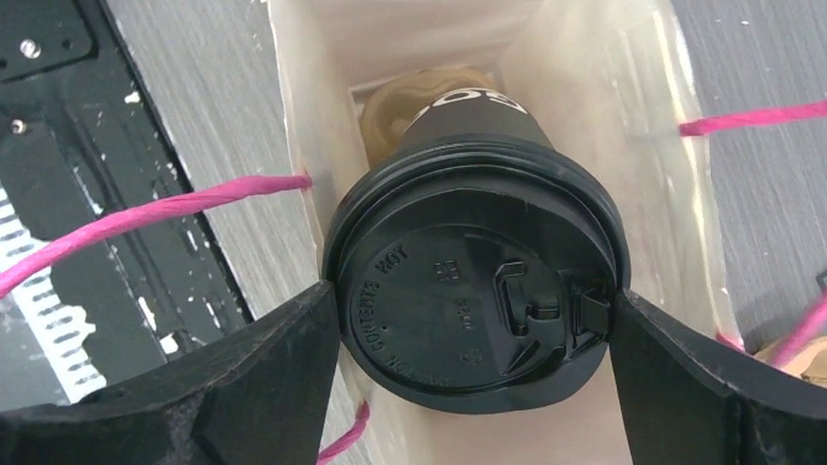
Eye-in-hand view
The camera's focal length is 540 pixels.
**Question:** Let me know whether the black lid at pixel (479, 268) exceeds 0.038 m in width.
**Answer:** yes

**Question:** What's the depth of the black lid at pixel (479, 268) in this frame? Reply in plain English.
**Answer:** About 0.136 m from the camera.

